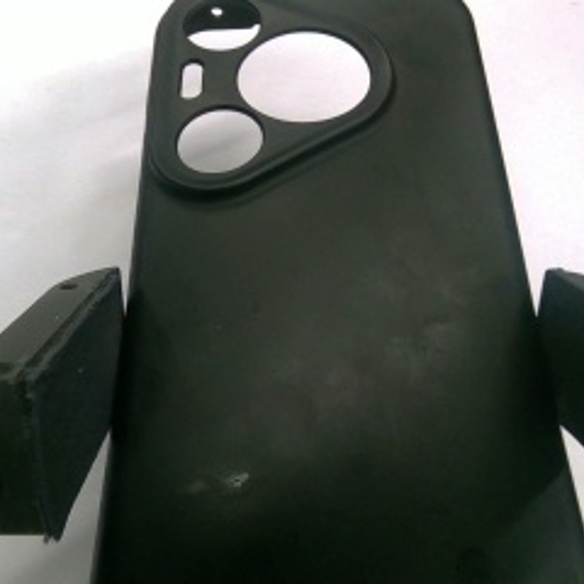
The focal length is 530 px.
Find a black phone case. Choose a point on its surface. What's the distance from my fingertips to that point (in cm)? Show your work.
Where the fingertips would meet: pixel (323, 322), depth ≈ 11.2 cm
Black phone case: pixel (337, 453), depth ≈ 8.5 cm
Ahead = object depth - fingertip depth = 8.5 - 11.2 = -2.7 cm
Right of the fingertips ≈ 0.0 cm
Down from the fingertips ≈ 2.0 cm
Total distance = √(ahead² + right² + down²) = √((-2.7)² + 0.0² + 2.0²) = 3.4 cm
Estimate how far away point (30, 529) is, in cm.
7.0
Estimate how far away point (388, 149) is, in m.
0.108
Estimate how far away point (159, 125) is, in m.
0.112
